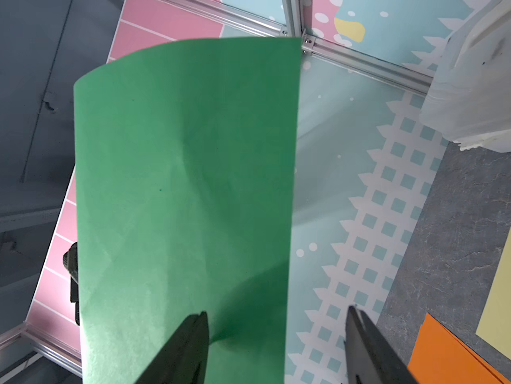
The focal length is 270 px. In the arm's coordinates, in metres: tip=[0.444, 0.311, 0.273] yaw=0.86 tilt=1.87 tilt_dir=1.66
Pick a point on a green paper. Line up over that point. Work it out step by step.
Green paper: pixel (186, 111)
Where the gripper would land: (274, 333)
Gap right in the picture ≈ 0.051 m, ignoring height (the point only appears left of the landing spot because of the viewpoint)
Gap up in the picture ≈ -0.024 m, ignoring height (the point only appears above the landing spot because of the viewpoint)
Picture right, in the arm's axes = (cos(yaw), sin(yaw)) = (cos(0.86), sin(0.86)) = (0.652, 0.758)
Picture up, in the arm's axes = (-sin(yaw), cos(yaw)) = (-0.758, 0.652)
Move = gap right × picture right + gap up × picture up = 0.051 × (0.652, 0.758) + (-0.024) × (-0.758, 0.652) = (0.051, 0.023) m
Goal = tip + move = (0.444, 0.311) + (0.051, 0.023) = (0.495, 0.334) m
Length of the move = √(0.051² + 0.023²) = 0.056 m
Already lined up (within 0.02 m)? 0.056 ≥ 0.02, so no
